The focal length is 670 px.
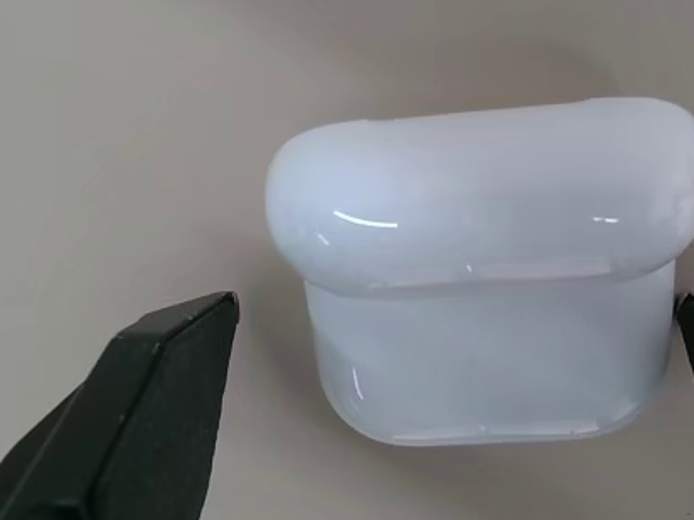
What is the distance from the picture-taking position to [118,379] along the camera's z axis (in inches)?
2.75

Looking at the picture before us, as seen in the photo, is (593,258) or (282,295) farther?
(282,295)

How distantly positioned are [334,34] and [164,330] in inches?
1.84

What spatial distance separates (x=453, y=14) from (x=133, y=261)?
0.062 metres

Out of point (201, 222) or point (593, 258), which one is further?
point (201, 222)

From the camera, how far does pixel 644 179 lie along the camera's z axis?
0.224ft

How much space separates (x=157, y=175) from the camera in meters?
0.104

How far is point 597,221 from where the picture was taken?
0.070m

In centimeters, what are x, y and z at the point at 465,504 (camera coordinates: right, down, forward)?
(2.0, 4.2, 11.0)

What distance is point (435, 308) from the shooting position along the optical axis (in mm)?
86

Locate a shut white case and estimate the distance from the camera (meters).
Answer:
(487, 238), 0.072 meters

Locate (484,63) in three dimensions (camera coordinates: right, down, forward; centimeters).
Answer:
(1.9, -2.8, 9.2)

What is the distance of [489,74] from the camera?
0.092 m

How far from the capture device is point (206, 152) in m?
0.101

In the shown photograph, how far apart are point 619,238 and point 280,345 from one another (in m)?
0.057

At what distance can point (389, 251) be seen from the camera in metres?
0.074
